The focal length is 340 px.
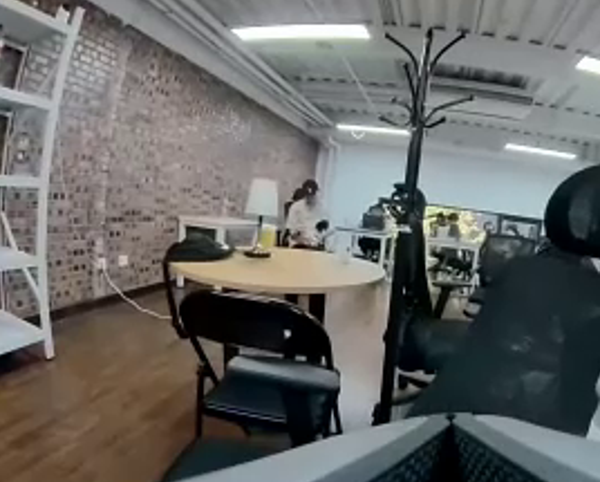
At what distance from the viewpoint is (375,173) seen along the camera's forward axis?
5.169 m

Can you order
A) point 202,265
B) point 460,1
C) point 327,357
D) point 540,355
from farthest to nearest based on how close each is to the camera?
1. point 460,1
2. point 202,265
3. point 327,357
4. point 540,355

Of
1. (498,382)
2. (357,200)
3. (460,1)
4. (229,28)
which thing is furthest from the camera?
(357,200)

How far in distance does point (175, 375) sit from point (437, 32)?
3.639 m

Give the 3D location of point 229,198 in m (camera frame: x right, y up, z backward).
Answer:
(-0.898, 0.532, -4.531)

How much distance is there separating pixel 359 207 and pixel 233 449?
4.805 metres

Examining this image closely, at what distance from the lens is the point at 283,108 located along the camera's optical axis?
5.104 metres

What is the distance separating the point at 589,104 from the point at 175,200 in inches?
206.50

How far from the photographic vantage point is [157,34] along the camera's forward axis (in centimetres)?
299.4

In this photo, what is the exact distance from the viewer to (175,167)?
3675mm

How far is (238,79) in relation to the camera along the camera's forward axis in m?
4.170

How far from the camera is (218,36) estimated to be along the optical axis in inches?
129.16

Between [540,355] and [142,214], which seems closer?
[540,355]

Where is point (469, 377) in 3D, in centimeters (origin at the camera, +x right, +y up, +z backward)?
(27.9, -24.5, -51.0)

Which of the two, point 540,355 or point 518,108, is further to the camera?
point 518,108

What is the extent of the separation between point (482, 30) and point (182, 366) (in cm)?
376.3

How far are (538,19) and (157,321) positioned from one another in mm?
4121

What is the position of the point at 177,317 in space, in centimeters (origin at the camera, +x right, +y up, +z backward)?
(-55.2, -32.7, -157.3)

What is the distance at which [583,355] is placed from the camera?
0.299 m

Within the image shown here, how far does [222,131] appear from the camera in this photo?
4.214 meters

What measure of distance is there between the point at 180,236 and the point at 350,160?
2797 mm

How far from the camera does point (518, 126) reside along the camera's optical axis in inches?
159.68

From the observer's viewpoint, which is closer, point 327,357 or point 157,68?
point 327,357
